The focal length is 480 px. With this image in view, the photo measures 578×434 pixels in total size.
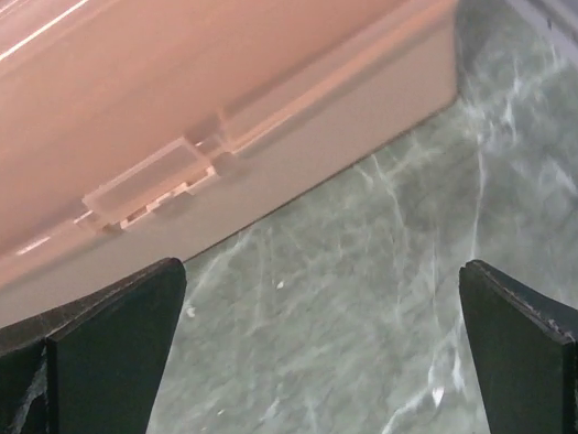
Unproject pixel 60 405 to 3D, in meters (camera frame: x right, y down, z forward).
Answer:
(-0.040, 0.033, 0.089)

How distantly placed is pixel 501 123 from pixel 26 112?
11.63 inches

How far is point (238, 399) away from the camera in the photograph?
0.33 meters

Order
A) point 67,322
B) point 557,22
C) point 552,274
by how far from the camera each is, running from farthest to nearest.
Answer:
point 557,22
point 552,274
point 67,322

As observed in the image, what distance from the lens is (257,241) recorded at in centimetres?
38.1

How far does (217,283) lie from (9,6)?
221 millimetres

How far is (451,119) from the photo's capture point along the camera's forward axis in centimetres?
35.0

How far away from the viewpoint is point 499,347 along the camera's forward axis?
0.353ft

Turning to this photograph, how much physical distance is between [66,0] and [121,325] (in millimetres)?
181

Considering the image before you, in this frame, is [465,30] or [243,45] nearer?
[243,45]

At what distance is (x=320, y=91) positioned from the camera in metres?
0.28

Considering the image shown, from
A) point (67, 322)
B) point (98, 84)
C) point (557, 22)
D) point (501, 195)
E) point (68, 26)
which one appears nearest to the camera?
point (67, 322)

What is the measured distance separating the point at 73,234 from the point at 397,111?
22.4cm

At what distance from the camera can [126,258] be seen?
0.35m

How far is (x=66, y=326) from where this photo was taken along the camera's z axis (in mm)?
98

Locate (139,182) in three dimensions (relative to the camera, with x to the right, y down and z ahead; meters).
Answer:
(-0.083, -0.020, 0.279)

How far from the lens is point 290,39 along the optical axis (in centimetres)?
25.6

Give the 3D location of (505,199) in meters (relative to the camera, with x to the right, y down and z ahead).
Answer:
(0.145, -0.011, 0.306)

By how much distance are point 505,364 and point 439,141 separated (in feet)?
0.88

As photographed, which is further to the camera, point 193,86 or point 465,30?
point 465,30

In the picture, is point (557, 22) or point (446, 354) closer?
point (446, 354)

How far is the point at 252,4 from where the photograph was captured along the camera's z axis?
0.24m

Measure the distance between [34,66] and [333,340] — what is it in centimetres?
22.9
